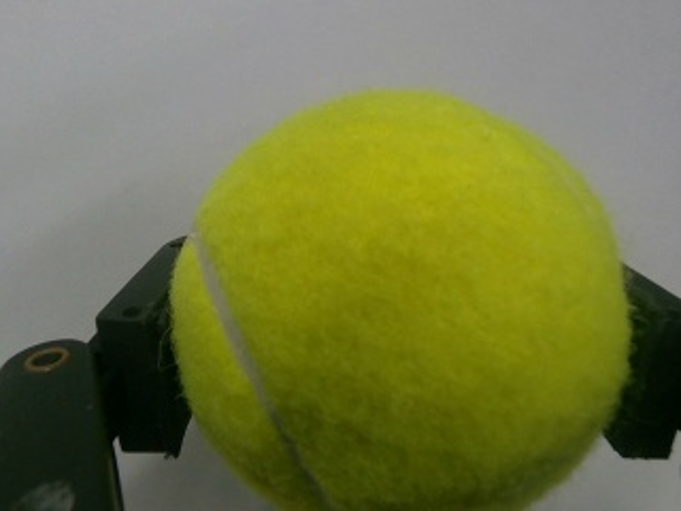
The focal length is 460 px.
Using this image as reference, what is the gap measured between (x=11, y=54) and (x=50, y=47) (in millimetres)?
12

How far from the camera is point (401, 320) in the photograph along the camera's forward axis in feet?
0.177

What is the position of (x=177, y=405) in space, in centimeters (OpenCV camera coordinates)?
(-2.8, 2.5, 7.7)

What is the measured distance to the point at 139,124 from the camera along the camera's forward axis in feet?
0.480

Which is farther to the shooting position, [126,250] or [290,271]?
[126,250]

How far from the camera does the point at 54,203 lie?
0.432 ft

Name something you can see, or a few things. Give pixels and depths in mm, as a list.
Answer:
- tennis ball (401, 305): 54 mm

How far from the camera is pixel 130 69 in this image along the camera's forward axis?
153 millimetres

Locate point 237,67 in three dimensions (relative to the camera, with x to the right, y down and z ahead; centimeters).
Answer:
(-3.7, -6.6, 16.1)

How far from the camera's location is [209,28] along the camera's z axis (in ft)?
0.544

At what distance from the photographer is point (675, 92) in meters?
0.196

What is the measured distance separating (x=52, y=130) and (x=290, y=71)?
0.081 metres

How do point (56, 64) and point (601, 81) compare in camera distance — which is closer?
point (56, 64)

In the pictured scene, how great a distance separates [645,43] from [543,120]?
0.075m

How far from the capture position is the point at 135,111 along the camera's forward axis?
0.148m

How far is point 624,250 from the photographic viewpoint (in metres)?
0.162

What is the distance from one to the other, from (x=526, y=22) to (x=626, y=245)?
10.3 centimetres

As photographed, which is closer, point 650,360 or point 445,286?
point 445,286
